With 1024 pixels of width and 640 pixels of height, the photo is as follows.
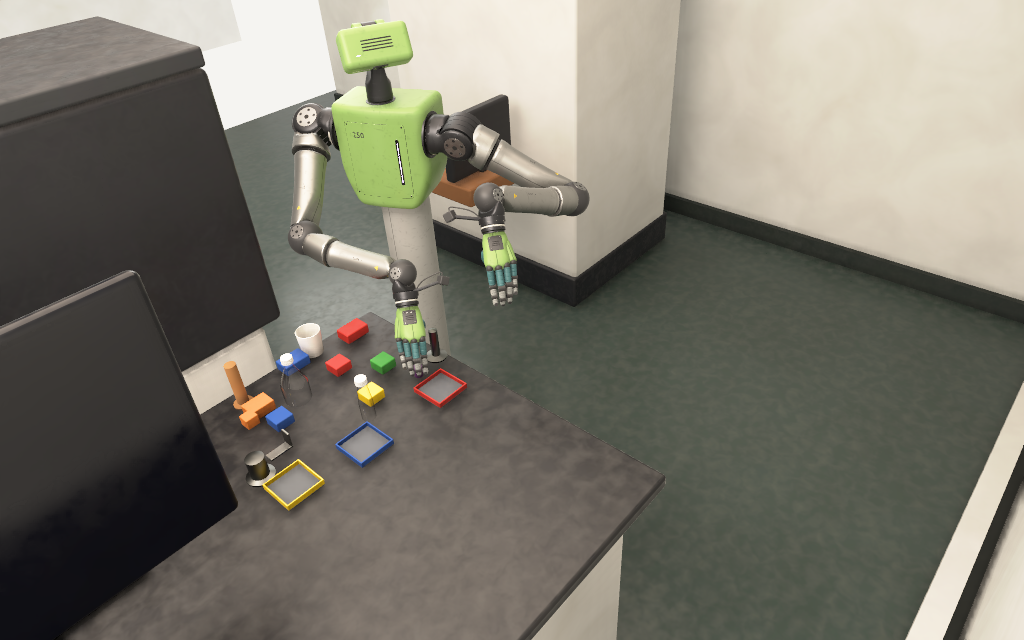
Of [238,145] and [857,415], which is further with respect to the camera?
[238,145]

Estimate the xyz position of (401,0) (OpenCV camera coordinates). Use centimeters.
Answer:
(-49.5, -143.0, 319.1)

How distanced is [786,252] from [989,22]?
1.310 m

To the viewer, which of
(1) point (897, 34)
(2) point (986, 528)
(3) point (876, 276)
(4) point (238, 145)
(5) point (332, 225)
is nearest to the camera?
(2) point (986, 528)

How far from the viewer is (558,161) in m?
3.028

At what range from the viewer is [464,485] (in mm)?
1585

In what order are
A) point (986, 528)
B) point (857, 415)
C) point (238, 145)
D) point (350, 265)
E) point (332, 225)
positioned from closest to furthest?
point (350, 265) < point (986, 528) < point (857, 415) < point (332, 225) < point (238, 145)

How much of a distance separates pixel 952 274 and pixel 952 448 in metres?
1.038

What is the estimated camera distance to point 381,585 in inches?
54.91

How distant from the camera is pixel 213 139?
1.783 metres

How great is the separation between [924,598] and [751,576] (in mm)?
465

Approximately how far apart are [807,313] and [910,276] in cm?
55.9

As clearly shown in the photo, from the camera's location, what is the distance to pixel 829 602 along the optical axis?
2.127 meters

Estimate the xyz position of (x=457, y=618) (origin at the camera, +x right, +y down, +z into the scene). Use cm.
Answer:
(-10.2, 55.7, 133.1)

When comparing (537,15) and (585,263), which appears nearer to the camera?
(537,15)

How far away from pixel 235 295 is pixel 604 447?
3.635ft

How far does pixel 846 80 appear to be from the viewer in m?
3.152

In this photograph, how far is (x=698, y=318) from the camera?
3275 mm

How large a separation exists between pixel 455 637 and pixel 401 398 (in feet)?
2.199

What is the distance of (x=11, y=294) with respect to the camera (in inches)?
61.58

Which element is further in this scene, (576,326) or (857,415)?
(576,326)

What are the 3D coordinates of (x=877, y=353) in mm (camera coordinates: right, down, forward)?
(1545, 142, 3014)

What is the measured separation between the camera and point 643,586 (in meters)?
2.202
